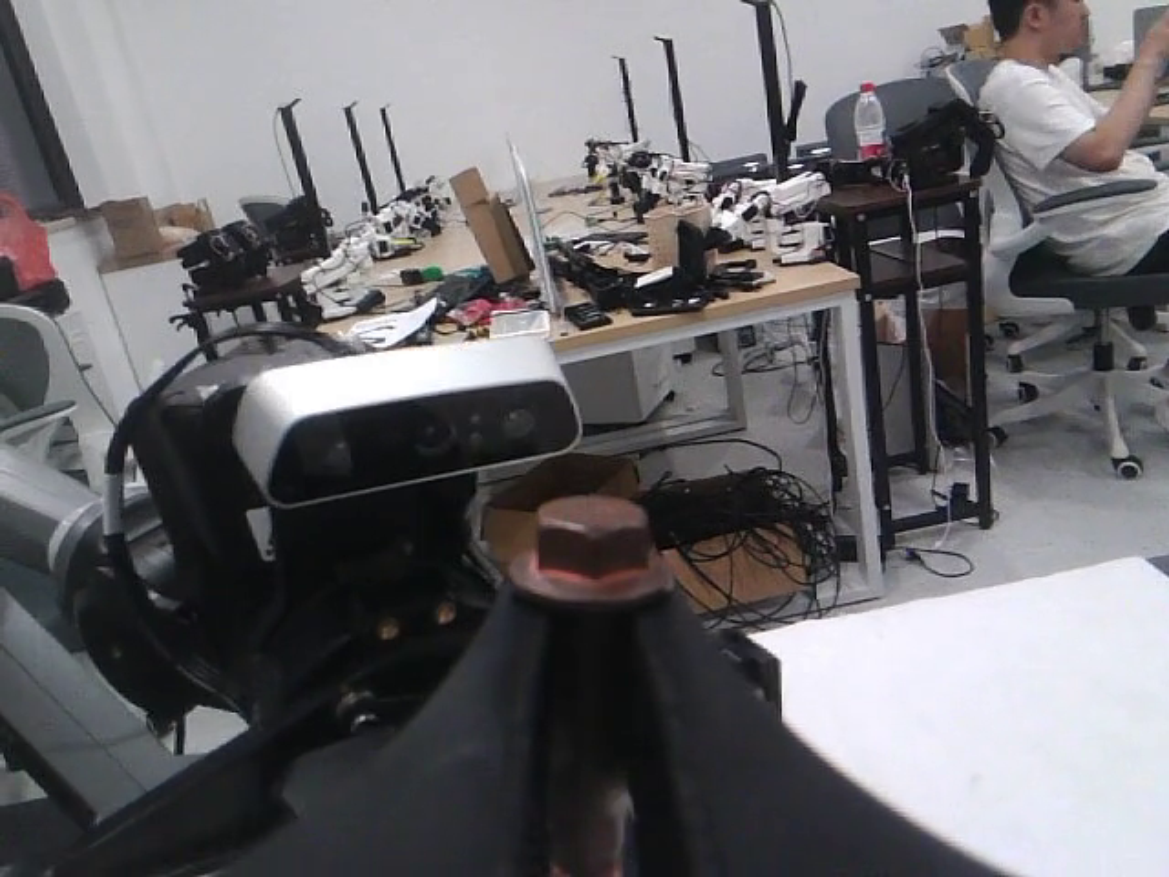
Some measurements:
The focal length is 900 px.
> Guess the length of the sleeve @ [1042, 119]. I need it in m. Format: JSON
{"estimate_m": 0.217}
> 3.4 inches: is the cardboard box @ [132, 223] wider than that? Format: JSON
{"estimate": true}
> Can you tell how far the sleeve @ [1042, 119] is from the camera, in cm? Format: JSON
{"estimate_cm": 208.2}
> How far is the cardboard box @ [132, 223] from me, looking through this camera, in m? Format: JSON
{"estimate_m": 3.797}
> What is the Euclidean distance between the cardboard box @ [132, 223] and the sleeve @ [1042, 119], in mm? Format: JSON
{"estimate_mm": 3411}
